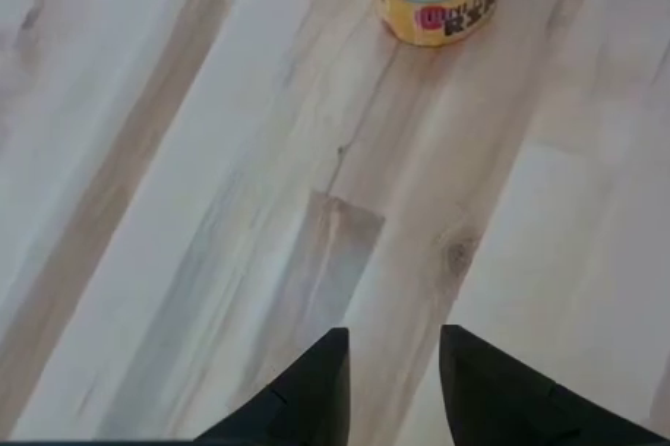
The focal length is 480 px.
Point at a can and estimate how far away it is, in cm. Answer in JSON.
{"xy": [430, 21], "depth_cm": 22.1}
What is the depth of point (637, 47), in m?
0.219
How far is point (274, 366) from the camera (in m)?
0.221
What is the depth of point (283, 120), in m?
0.246
